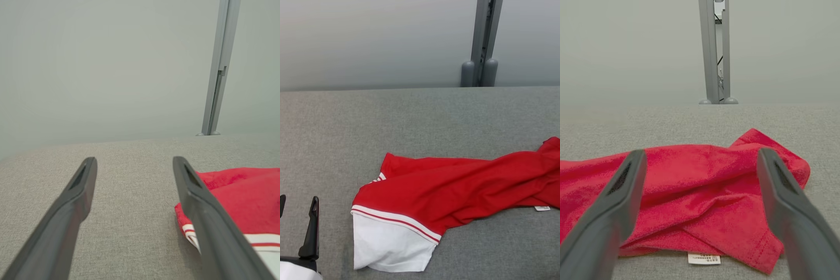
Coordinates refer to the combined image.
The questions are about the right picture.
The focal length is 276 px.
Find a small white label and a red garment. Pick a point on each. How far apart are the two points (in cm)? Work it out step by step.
Small white label: at (704, 258), depth ≈ 21.5 cm
Red garment: at (564, 211), depth ≈ 22.7 cm
Difference across the image ≈ 12.0 cm
Depth difference = 22.7 − 21.5 = 1.2 cm
Total distance = √(difference across the image² + depth difference²) = √(12.0² + 1.2²) = 12.1 cm
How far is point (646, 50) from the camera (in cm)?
72.6
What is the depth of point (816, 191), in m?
0.269
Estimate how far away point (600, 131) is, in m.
0.408
